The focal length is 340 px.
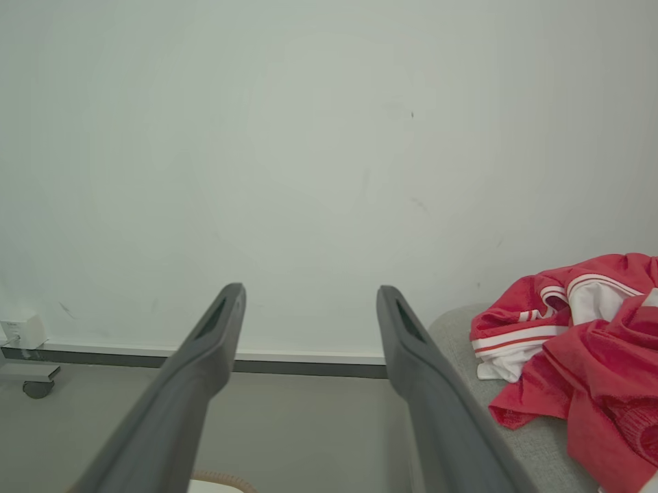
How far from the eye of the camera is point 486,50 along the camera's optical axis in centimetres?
56.9

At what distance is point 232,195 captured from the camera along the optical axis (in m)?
0.69

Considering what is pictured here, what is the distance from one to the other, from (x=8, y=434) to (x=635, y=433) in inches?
42.06

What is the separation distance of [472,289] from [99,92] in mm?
851

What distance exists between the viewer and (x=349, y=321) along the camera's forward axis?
766mm

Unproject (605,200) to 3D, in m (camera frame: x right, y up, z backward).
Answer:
(0.503, 0.084, -0.624)

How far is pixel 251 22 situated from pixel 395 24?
24.0 cm

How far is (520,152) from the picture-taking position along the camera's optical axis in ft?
2.01

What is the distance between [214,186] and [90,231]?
0.34 meters

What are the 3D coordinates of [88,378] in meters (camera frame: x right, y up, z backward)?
(-0.646, -0.353, -0.836)

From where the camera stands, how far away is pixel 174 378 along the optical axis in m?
0.07

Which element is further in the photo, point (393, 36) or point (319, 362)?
point (319, 362)

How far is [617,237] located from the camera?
64.3 cm

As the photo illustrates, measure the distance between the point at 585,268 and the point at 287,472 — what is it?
573 mm

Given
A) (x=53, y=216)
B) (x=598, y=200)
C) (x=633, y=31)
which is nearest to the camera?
(x=633, y=31)

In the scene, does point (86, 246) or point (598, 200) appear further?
point (86, 246)

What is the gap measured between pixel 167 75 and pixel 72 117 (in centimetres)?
23.5

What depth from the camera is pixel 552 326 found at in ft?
1.09

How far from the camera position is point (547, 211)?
2.108 ft

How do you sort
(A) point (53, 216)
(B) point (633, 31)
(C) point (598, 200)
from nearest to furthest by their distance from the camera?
(B) point (633, 31) < (C) point (598, 200) < (A) point (53, 216)

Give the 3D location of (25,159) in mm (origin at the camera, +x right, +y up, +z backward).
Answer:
(-679, 196, -716)

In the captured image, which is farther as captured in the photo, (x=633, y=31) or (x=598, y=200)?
(x=598, y=200)

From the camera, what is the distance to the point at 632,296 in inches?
11.85
